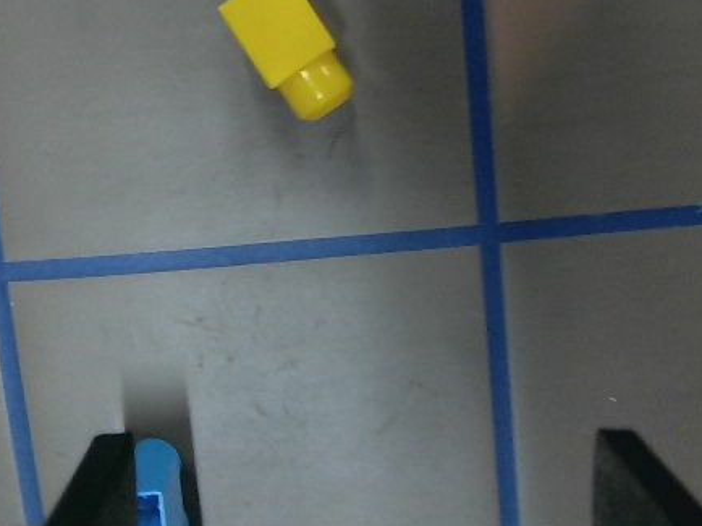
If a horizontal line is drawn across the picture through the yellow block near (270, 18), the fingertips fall below it.
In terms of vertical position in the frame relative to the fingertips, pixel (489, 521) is further down.
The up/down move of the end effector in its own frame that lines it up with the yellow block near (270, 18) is 10.1 centimeters up.
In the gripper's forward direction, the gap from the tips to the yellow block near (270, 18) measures 13.7 centimeters.
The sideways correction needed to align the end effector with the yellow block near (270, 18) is 2.8 centimeters to the left.
